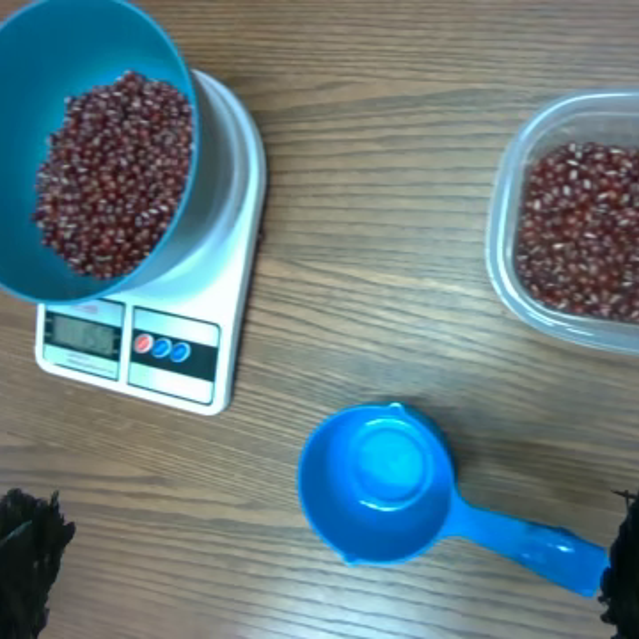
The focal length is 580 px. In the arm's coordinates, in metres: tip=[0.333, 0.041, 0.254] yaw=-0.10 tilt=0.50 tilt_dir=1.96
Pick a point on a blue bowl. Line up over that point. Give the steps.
Blue bowl: pixel (57, 52)
Going straight down, the gripper lands at: (452, 380)
Gap right in the image ≈ -0.228 m
Gap up in the image ≈ 0.195 m
Image right, in the arm's axes = (cos(yaw), sin(yaw)) = (cos(-0.10), sin(-0.10)) = (0.995, -0.100)
Image up, in the arm's axes = (-sin(yaw), cos(yaw)) = (0.100, 0.995)
Move = gap right × image right + gap up × image up = -0.228 × (0.995, -0.100) + 0.195 × (0.100, 0.995) = (-0.207, 0.217) m
Goal = tip + move = (0.333, 0.041) + (-0.207, 0.217) = (0.126, 0.258) m
Distance to move = √((-0.207)² + 0.217²) = 0.300 m
Lined up to begin with (within 0.02 m)? 0.300 ≥ 0.02, so no
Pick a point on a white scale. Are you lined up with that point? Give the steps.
White scale: pixel (141, 343)
Going straight down, the gripper lands at: (452, 380)
Gap right in the image ≈ -0.205 m
Gap up in the image ≈ 0.020 m
Image right, in the arm's axes = (cos(yaw), sin(yaw)) = (cos(-0.10), sin(-0.10)) = (0.995, -0.100)
Image up, in the arm's axes = (-sin(yaw), cos(yaw)) = (0.100, 0.995)
Move = gap right × image right + gap up × image up = -0.205 × (0.995, -0.100) + 0.020 × (0.100, 0.995) = (-0.202, 0.040) m
Goal = tip + move = (0.333, 0.041) + (-0.202, 0.040) = (0.131, 0.081) m
Distance to move = √((-0.202)² + 0.040²) = 0.206 m
Lined up (within 0.02 m)? 0.206 ≥ 0.02, so no
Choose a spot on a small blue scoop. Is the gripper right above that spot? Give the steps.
Small blue scoop: pixel (386, 506)
Going straight down, the gripper lands at: (452, 380)
Gap right in the image ≈ -0.038 m
Gap up in the image ≈ -0.077 m
Image right, in the arm's axes = (cos(yaw), sin(yaw)) = (cos(-0.10), sin(-0.10)) = (0.995, -0.100)
Image up, in the arm's axes = (-sin(yaw), cos(yaw)) = (0.100, 0.995)
Move = gap right × image right + gap up × image up = -0.038 × (0.995, -0.100) + (-0.077) × (0.100, 0.995) = (-0.046, -0.073) m
Goal = tip + move = (0.333, 0.041) + (-0.046, -0.073) = (0.287, -0.032) m
Distance to move = √((-0.046)² + (-0.073)²) = 0.086 m
Lined up (within 0.02 m)? 0.086 ≥ 0.02, so no
